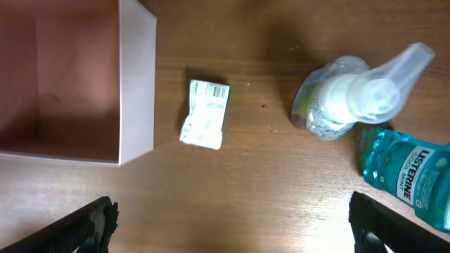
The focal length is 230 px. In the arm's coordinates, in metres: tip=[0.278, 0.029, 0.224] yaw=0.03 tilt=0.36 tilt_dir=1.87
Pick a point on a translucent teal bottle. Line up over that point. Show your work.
Translucent teal bottle: pixel (403, 161)
Where the gripper would land: (240, 136)
Gap right in the image: about 0.177 m
Gap up in the image: about -0.013 m
Image right, in the arm's axes = (cos(yaw), sin(yaw)) = (cos(0.03), sin(0.03)) = (1.000, 0.030)
Image up, in the arm's axes = (-sin(yaw), cos(yaw)) = (-0.030, 1.000)
Move = gap right * image right + gap up * image up = 0.177 * (1.000, 0.030) + (-0.013) * (-0.030, 1.000) = (0.177, -0.008) m
Goal = tip + move = (0.278, 0.029) + (0.177, -0.008) = (0.455, 0.021) m
Length of the move = sqrt(0.177^2 + (-0.008)^2) = 0.177 m
Lined up before moving (within 0.02 m)? 0.177 >= 0.02, so no
